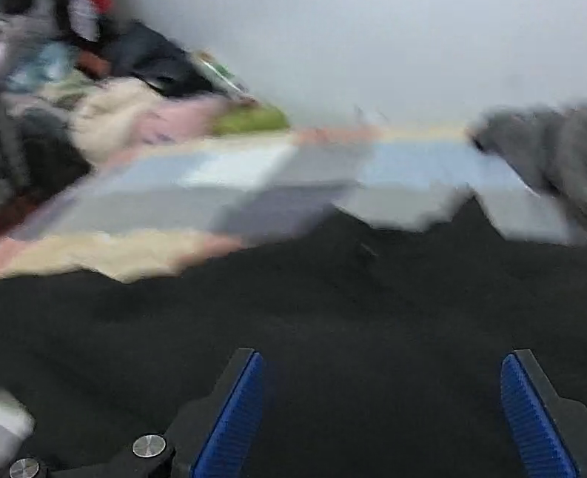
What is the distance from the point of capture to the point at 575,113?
18.95 inches

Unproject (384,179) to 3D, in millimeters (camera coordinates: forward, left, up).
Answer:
(690, -139, 92)

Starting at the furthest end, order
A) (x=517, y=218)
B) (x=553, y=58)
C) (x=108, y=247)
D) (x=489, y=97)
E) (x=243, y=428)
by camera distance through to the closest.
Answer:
(x=489, y=97)
(x=553, y=58)
(x=108, y=247)
(x=517, y=218)
(x=243, y=428)

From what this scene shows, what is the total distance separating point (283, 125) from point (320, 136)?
86.1cm

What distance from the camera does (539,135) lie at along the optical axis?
0.560m

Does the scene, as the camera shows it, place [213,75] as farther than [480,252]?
Yes

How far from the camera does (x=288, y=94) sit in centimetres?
186.8

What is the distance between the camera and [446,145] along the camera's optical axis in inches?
29.16

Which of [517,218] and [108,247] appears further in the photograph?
[108,247]

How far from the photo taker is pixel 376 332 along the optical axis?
0.807ft

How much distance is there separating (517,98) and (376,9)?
2.066 ft

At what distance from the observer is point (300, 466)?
0.210 metres

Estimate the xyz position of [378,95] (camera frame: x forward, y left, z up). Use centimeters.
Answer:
(171.7, -32.4, 56.6)

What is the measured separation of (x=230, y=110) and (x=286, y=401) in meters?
1.761

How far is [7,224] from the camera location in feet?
5.345

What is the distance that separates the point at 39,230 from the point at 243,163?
0.451m

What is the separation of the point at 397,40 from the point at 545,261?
58.92 inches

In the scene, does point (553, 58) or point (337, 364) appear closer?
point (337, 364)

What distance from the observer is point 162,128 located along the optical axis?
66.08 inches

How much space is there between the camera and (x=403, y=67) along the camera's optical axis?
63.59 inches

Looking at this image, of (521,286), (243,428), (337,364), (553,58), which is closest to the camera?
(243,428)

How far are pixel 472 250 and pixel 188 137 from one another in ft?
4.976

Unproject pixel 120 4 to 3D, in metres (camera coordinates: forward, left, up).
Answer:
(1.942, 0.910, 1.137)
